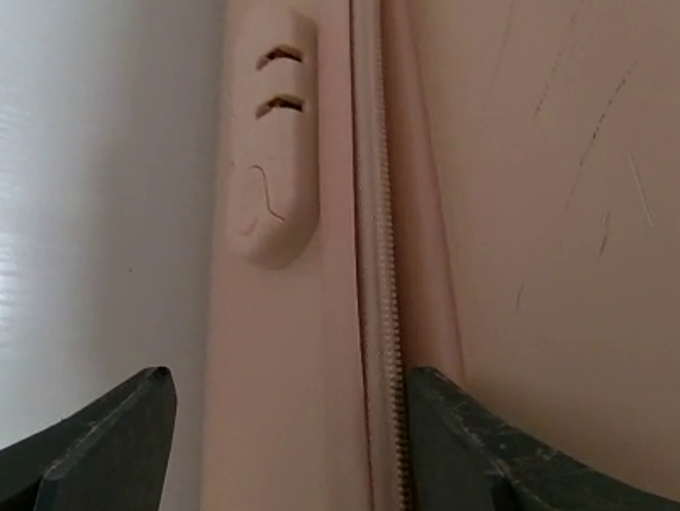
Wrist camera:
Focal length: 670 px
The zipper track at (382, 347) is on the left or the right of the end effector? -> Right
